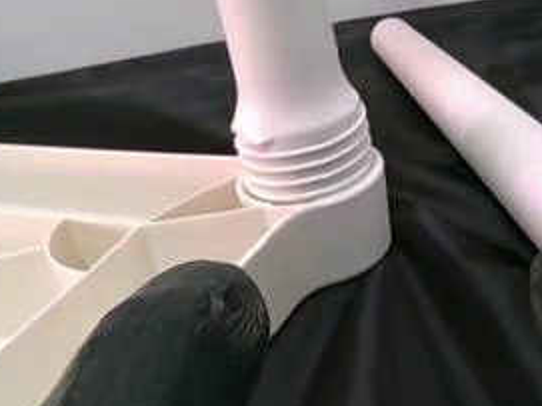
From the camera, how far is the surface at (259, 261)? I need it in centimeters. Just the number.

24.2

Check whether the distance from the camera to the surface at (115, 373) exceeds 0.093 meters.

No.

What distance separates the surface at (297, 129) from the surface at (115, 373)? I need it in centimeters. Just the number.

18.9

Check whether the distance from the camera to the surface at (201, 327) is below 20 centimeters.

Yes.

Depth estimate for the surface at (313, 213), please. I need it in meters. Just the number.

0.257

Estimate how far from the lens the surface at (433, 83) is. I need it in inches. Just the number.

14.0

